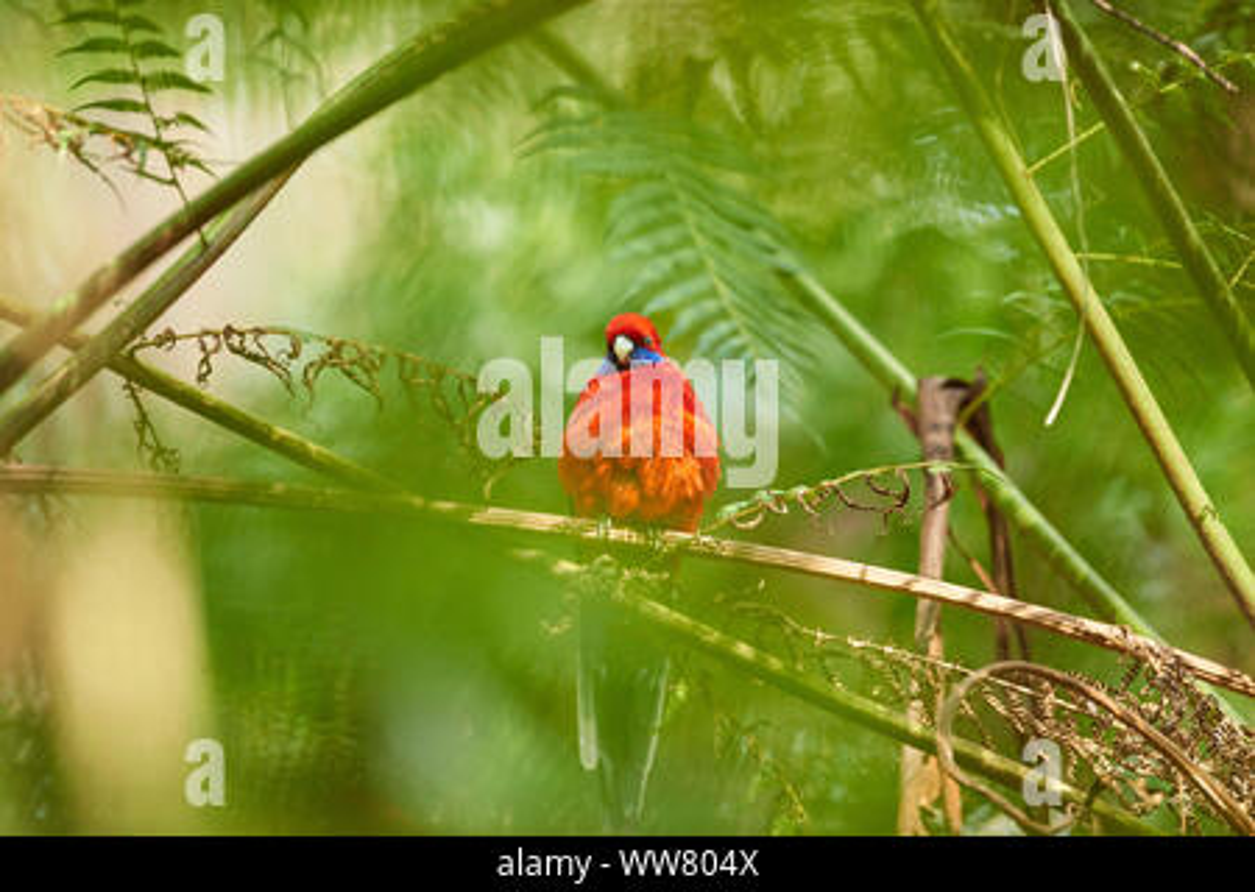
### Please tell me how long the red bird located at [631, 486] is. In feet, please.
1.1 feet, roughly.

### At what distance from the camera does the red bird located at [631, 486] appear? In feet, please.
4.0 feet, roughly.

